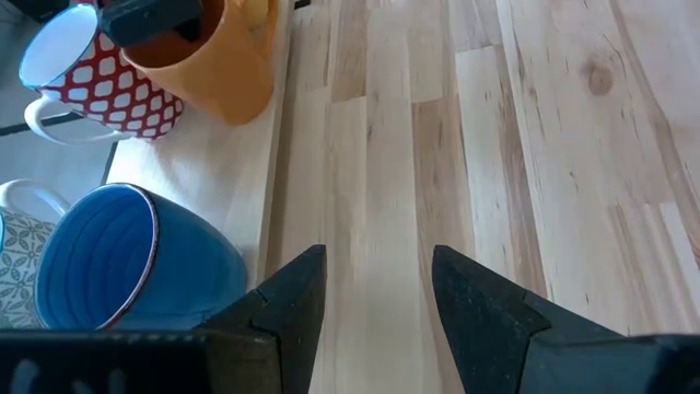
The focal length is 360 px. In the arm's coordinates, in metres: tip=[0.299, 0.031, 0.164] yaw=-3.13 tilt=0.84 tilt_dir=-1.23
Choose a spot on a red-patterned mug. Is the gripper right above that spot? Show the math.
Red-patterned mug: at (73, 67)
Spot straight below the gripper: (449, 321)
Error right in the picture ≈ -0.240 m
Error up in the picture ≈ 0.176 m
Picture right, in the arm's axes = (cos(yaw), sin(yaw)) = (cos(-3.13), sin(-3.13)) = (-1.000, -0.012)
Picture up, in the arm's axes = (-sin(yaw), cos(yaw)) = (0.012, -1.000)
Move = error right * picture right + error up * picture up = -0.240 * (-1.000, -0.012) + 0.176 * (0.012, -1.000) = (0.242, -0.173) m
Goal = tip + move = (0.299, 0.031) + (0.242, -0.173) = (0.541, -0.142) m
Length of the move = sqrt(0.242^2 + (-0.173)^2) = 0.297 m
Lined up (within 0.02 m)? 0.297 >= 0.02, so no
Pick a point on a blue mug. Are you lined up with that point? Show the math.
Blue mug: at (161, 262)
Spot straight below the gripper: (449, 321)
Error right in the picture ≈ -0.126 m
Error up in the picture ≈ 0.018 m
Picture right, in the arm's axes = (cos(yaw), sin(yaw)) = (cos(-3.13), sin(-3.13)) = (-1.000, -0.012)
Picture up, in the arm's axes = (-sin(yaw), cos(yaw)) = (0.012, -1.000)
Move = error right * picture right + error up * picture up = -0.126 * (-1.000, -0.012) + 0.018 * (0.012, -1.000) = (0.126, -0.016) m
Goal = tip + move = (0.299, 0.031) + (0.126, -0.016) = (0.425, 0.015) m
Length of the move = sqrt(0.126^2 + (-0.016)^2) = 0.127 m
Lined up (within 0.02 m)? 0.127 >= 0.02, so no
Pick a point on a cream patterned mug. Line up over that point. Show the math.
Cream patterned mug: at (25, 231)
Spot straight below the gripper: (449, 321)
Error right in the picture ≈ -0.250 m
Error up in the picture ≈ 0.050 m
Picture right, in the arm's axes = (cos(yaw), sin(yaw)) = (cos(-3.13), sin(-3.13)) = (-1.000, -0.012)
Picture up, in the arm's axes = (-sin(yaw), cos(yaw)) = (0.012, -1.000)
Move = error right * picture right + error up * picture up = -0.250 * (-1.000, -0.012) + 0.050 * (0.012, -1.000) = (0.251, -0.047) m
Goal = tip + move = (0.299, 0.031) + (0.251, -0.047) = (0.550, -0.016) m
Length of the move = sqrt(0.251^2 + (-0.047)^2) = 0.255 m
Lined up before the move (within 0.02 m)? 0.255 >= 0.02, so no
